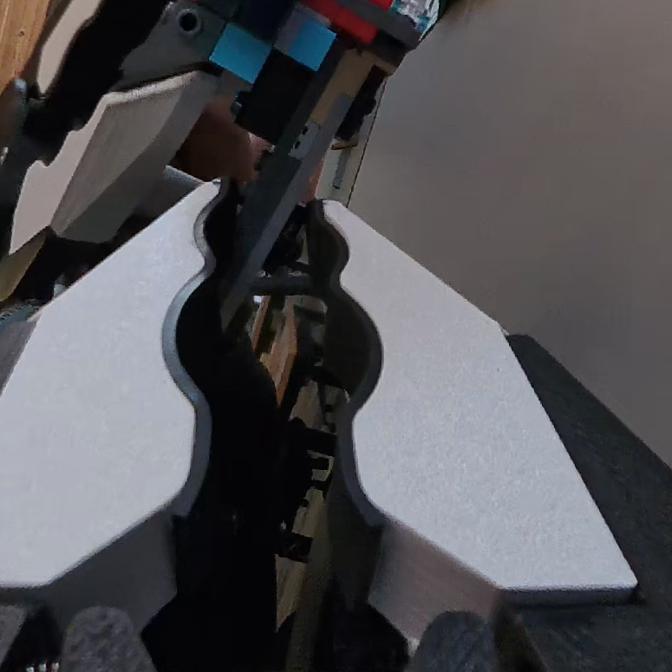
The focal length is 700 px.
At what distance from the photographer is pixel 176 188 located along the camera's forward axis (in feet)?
0.59

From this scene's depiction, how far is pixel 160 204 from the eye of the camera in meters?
0.18

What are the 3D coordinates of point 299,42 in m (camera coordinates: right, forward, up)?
(-0.007, 0.123, 0.055)

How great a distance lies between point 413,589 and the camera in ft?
0.24

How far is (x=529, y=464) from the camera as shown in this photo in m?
0.08

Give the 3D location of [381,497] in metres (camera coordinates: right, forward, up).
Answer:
(0.004, 0.075, -0.016)

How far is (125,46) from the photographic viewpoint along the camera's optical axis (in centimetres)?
18.8

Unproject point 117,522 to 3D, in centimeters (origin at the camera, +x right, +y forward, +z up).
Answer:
(-2.2, 7.0, -1.8)

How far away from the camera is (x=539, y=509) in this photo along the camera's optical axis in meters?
0.08

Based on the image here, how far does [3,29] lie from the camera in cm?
447.8

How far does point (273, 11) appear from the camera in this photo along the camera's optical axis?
0.12 m

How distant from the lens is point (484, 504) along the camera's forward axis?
0.08 m
